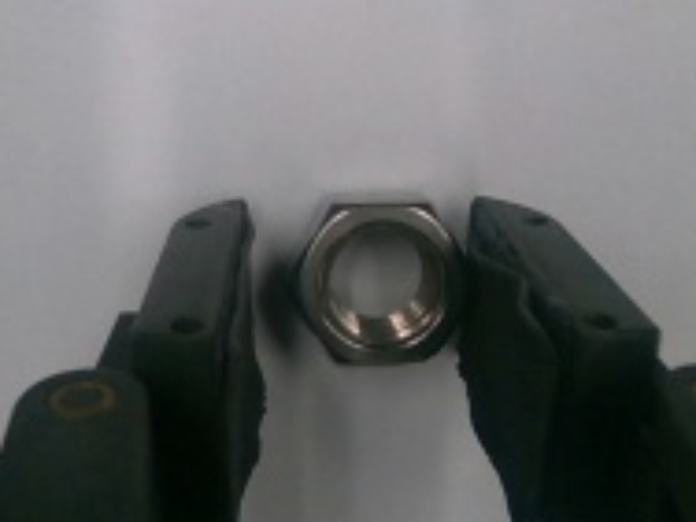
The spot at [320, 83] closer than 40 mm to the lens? No
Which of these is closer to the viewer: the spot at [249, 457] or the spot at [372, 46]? The spot at [249, 457], by the look of it.
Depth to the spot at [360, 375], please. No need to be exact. That's 114 mm.
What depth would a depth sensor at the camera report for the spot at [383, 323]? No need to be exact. Close to 94 mm.
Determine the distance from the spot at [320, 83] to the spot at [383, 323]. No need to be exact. I get 34 mm.
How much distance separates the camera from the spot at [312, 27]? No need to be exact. It's 104 mm away.
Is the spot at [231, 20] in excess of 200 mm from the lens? No
